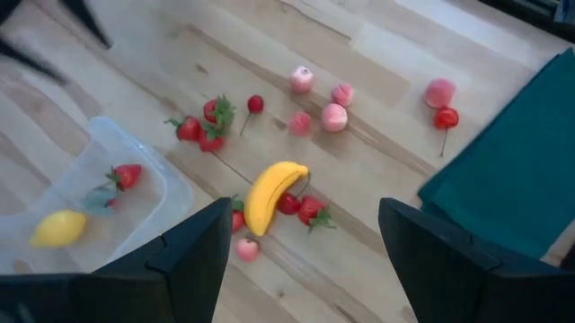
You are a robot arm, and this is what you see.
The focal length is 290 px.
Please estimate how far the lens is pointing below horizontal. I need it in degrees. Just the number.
75
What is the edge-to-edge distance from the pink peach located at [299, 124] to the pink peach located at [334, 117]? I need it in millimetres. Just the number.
16
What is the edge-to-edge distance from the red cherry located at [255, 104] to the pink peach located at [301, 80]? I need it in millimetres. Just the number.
40
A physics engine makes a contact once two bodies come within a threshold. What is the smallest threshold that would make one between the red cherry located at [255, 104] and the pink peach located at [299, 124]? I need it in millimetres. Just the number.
38
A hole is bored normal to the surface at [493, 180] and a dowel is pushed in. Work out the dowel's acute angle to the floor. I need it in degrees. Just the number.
88
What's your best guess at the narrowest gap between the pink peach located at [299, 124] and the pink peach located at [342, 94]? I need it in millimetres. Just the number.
34
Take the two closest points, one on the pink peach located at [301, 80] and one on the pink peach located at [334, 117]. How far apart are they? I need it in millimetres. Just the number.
37
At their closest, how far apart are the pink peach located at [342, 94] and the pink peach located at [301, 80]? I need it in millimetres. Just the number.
28
